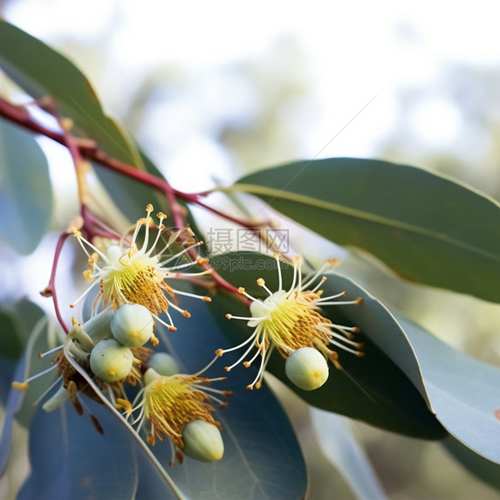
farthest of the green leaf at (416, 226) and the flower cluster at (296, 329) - the green leaf
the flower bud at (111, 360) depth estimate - 20.2cm
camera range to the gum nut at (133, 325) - 20.0cm
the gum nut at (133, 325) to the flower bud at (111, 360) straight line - 1.1cm
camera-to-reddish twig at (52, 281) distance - 22.3cm
